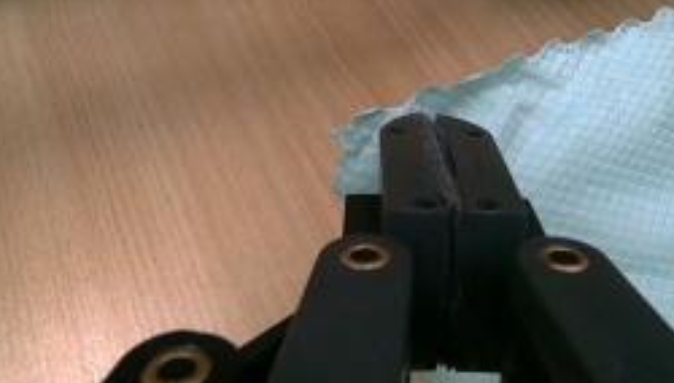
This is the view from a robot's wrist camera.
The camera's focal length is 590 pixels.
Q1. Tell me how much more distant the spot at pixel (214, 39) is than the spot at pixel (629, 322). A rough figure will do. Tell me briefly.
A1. Looks like 14 centimeters.

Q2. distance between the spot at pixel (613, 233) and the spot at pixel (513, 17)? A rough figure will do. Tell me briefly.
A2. Roughly 9 centimeters in a straight line.

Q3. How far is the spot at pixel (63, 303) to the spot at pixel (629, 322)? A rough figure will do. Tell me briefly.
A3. Around 14 centimeters.

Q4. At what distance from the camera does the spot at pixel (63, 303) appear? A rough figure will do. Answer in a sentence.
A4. I'd say 15 centimeters.

